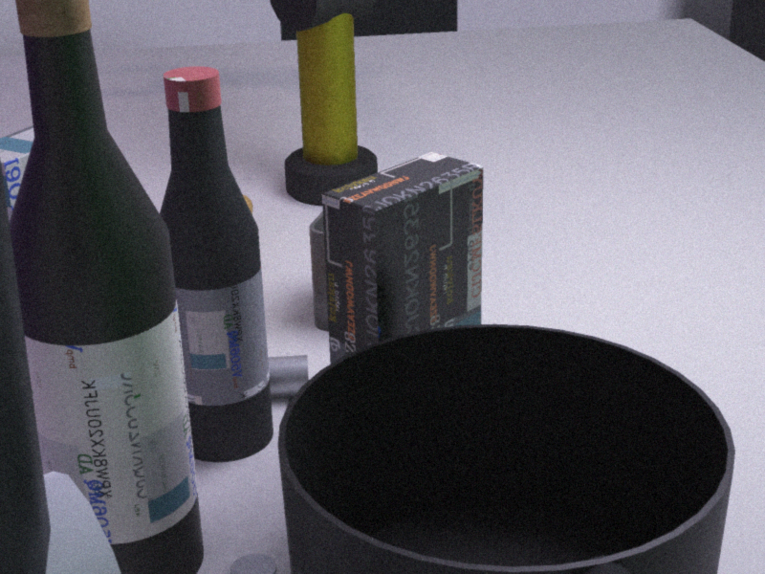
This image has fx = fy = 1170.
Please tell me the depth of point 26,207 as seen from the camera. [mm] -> 516 mm
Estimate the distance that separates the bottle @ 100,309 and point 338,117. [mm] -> 576 mm
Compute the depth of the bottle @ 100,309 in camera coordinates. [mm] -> 520 mm
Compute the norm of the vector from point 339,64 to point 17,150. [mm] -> 442 mm
